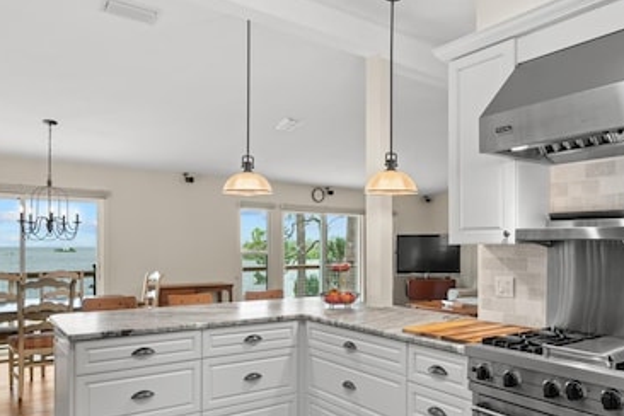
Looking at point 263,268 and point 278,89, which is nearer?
point 278,89

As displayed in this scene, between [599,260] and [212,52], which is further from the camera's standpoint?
[212,52]

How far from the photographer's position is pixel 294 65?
4719mm

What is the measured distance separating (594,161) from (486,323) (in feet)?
3.24

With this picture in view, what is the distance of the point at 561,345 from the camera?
2038 millimetres

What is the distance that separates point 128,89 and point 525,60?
364 centimetres

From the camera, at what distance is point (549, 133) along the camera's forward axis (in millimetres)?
2041

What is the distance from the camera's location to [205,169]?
760 cm

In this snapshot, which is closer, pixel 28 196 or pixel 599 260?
pixel 599 260

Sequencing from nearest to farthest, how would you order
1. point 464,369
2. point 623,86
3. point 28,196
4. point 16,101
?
1. point 623,86
2. point 464,369
3. point 16,101
4. point 28,196

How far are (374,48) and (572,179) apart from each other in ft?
6.07

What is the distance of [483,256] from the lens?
2987 mm

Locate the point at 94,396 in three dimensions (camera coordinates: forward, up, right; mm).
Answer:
(2689, -952, -1086)

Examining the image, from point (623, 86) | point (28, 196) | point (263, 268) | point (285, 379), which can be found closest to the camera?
point (623, 86)

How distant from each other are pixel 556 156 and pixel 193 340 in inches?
83.9

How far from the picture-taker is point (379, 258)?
3.84 meters

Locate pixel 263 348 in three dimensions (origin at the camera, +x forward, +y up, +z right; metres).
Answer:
(3.18, -0.85, -0.29)

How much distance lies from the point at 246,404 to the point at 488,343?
1574 mm

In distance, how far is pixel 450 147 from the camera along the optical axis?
9.25 feet

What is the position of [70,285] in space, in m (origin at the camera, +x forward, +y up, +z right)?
(5.21, -0.75, -2.29)

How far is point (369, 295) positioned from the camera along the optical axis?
375 centimetres

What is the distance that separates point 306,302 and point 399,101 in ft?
8.22

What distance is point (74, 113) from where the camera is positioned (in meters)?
5.40
